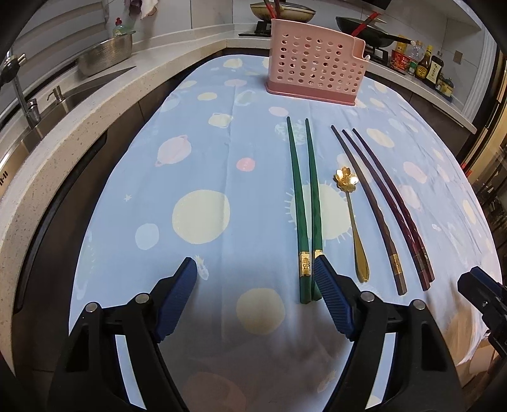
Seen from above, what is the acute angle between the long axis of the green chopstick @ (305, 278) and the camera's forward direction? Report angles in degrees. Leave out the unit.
3
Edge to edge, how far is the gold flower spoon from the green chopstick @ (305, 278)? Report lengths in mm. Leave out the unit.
37
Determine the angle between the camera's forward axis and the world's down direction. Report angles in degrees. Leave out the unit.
34
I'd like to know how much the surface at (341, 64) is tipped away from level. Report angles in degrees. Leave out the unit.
88
